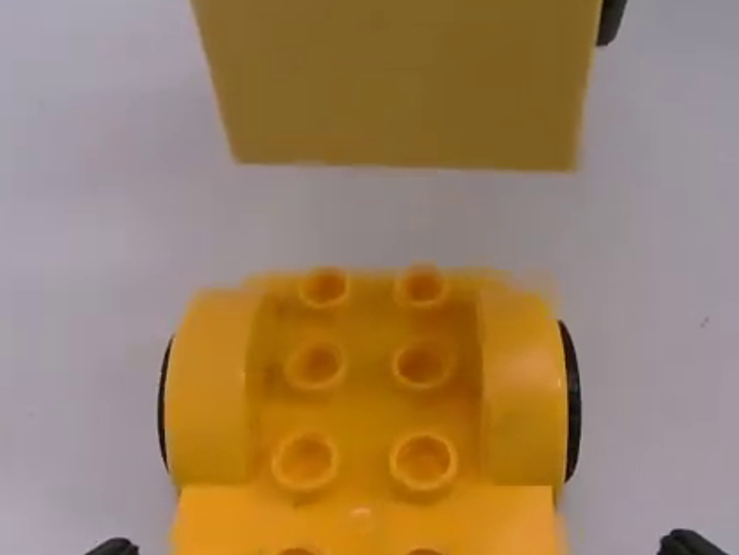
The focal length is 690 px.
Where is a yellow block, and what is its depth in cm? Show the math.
Position in the image: (387, 27)
Edge pixels: (199, 30), (596, 30)
Span in the image = 596 - 199 = 397 px
Real span ~ 3.5 cm
Distance = focal length * real span / span in the image = 690 * 3.5 / 397 = 6.1 cm
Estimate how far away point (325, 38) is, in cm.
6.1
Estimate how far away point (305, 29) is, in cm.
6.0
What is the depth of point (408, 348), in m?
0.10
